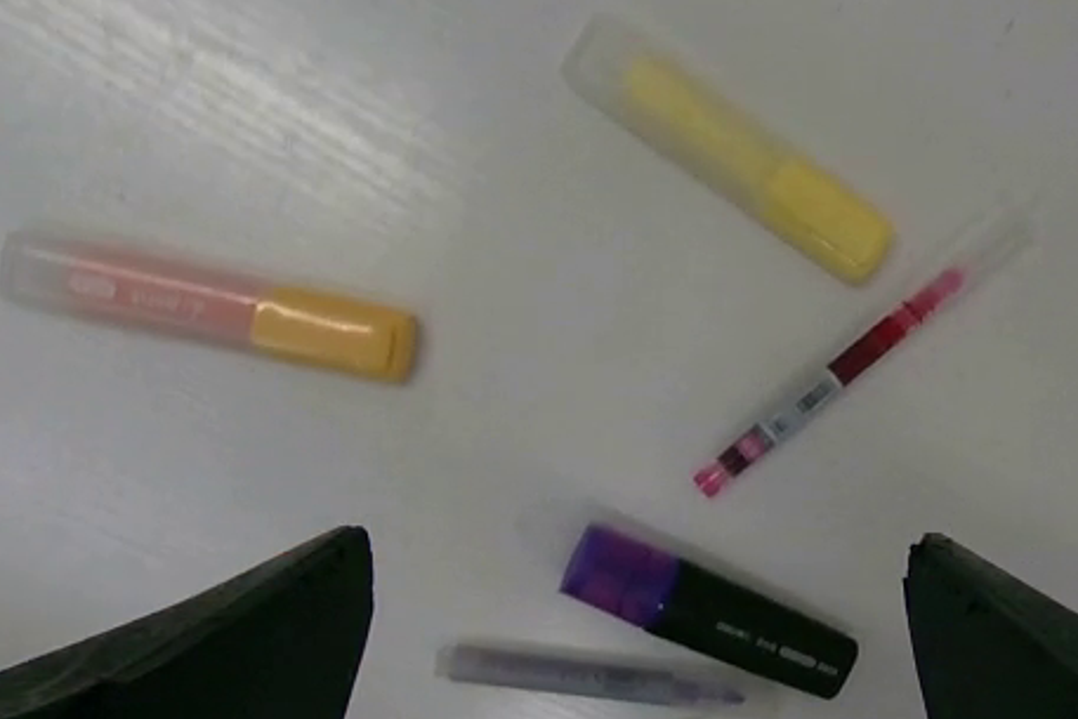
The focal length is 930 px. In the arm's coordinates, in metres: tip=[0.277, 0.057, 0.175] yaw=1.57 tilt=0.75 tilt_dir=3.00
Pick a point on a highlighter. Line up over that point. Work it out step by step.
Highlighter: pixel (616, 67)
Going straight down, the gripper lands at: (595, 429)
Offset right in the image ≈ 0.008 m
Offset up in the image ≈ 0.115 m
Image right, in the arm's axes = (cos(yaw), sin(yaw)) = (cos(1.57), sin(1.57)) = (0.001, 1.000)
Image up, in the arm's axes = (-sin(yaw), cos(yaw)) = (-1.000, 0.001)
Move = offset right × image right + offset up × image up = 0.008 × (0.001, 1.000) + 0.115 × (-1.000, 0.001) = (-0.115, 0.008) m
New position = tip + move = (0.277, 0.057) + (-0.115, 0.008) = (0.162, 0.065) m
Length of the move = √((-0.115)² + 0.008²) = 0.115 m
Lined up to begin with (within 0.02 m)? 0.115 ≥ 0.02, so no
